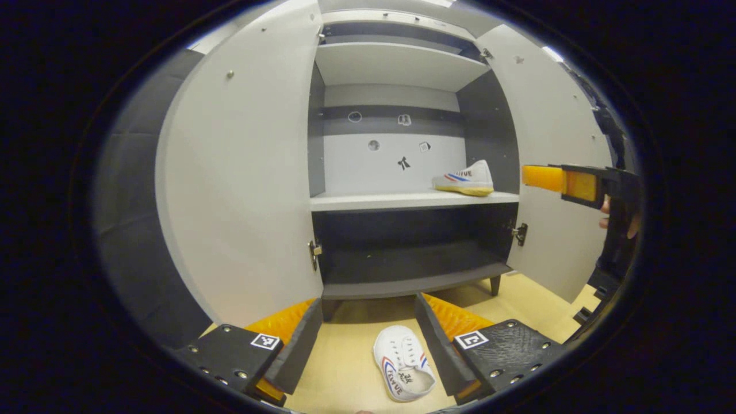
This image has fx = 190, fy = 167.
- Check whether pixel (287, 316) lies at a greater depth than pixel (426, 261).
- no
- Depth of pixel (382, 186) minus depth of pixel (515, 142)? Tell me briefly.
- 27.7 cm more distance.
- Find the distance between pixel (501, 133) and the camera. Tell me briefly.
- Approximately 37.8 cm.
